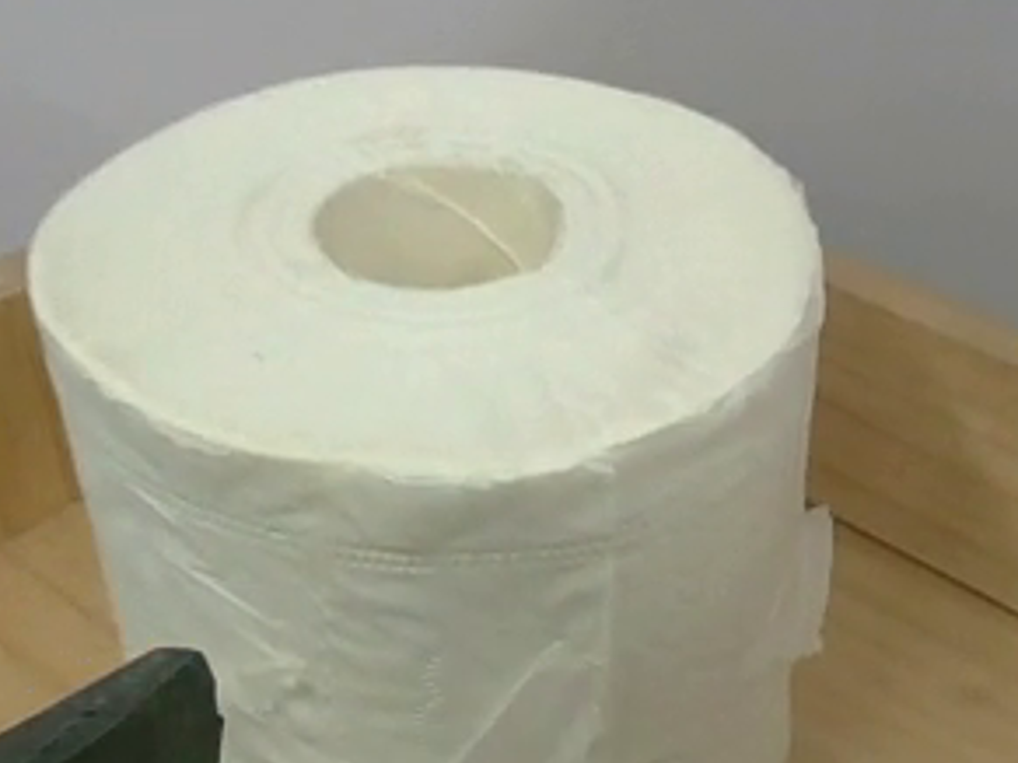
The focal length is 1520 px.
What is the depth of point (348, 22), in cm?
44.9
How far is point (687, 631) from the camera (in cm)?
19.9
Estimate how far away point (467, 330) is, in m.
0.191
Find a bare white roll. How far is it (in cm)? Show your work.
Location: (425, 302)
Opposite edges: (115, 615), (805, 433)
Size in pixels = √((805 - 115)² + (615 - 433)²) = 714 px
Physical size ≈ 9.6 cm
Distance from the camera = focal length · physical size / size in pixels = 1520 · 9.6 / 714 = 20.4 cm
